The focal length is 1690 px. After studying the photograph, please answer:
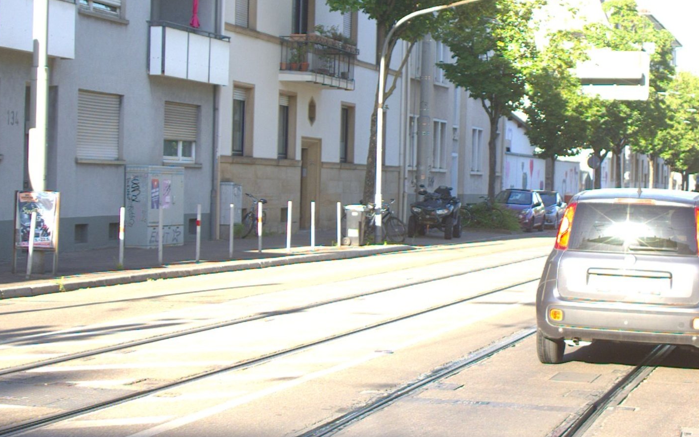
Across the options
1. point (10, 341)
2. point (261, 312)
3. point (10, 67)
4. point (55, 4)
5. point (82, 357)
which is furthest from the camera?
point (10, 67)

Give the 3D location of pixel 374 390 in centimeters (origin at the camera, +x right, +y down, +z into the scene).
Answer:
(19, 125, 1246)

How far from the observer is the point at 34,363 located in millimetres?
13484

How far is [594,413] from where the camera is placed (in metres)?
11.7

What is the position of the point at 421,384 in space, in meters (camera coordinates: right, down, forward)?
(0.55, 1.26, 12.99)

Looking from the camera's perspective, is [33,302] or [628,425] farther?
[33,302]

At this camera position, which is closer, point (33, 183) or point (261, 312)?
point (261, 312)

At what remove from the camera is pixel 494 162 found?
2712 inches

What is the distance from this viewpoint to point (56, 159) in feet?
84.3

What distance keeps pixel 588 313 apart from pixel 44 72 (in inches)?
708

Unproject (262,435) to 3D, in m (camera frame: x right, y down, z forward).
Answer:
(-0.51, 1.28, 10.03)

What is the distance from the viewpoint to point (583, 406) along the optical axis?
39.5 ft

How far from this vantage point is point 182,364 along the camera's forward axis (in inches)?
540

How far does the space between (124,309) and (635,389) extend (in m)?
8.25

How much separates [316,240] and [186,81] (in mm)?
5417

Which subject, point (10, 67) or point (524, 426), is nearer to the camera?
point (524, 426)

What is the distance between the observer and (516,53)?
57711mm

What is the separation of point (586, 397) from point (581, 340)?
119 centimetres

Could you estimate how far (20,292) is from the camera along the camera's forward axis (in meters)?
22.7

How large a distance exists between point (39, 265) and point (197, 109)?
11.0 metres

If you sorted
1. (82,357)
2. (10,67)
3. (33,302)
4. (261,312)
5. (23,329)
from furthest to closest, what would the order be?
(10,67), (33,302), (261,312), (23,329), (82,357)

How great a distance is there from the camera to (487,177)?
67077 millimetres

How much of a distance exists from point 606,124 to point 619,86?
3426mm
